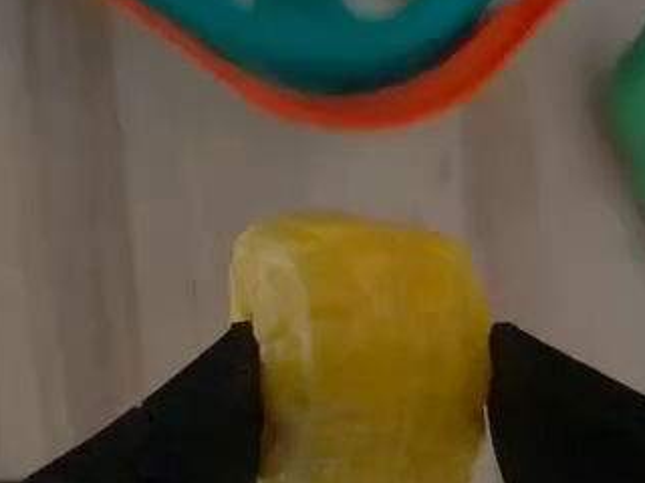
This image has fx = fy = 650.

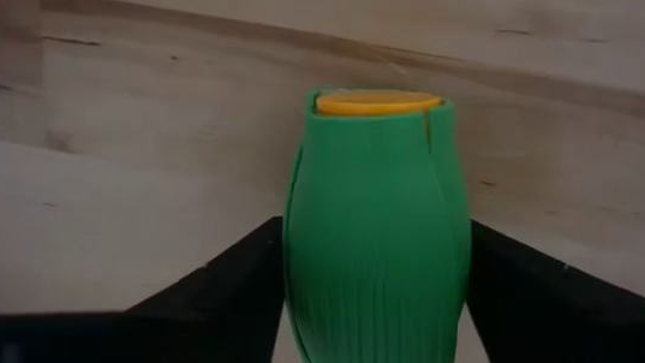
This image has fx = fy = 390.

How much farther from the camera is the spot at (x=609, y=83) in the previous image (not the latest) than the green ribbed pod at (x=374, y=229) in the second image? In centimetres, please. 13 cm
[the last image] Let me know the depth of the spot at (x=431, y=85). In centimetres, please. around 11 cm
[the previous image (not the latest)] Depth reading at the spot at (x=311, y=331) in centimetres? around 10 cm
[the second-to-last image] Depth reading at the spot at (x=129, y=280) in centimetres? around 21 cm
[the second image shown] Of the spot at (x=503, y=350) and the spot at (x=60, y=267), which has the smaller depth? the spot at (x=503, y=350)
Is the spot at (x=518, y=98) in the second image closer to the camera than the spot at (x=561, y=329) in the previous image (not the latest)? yes
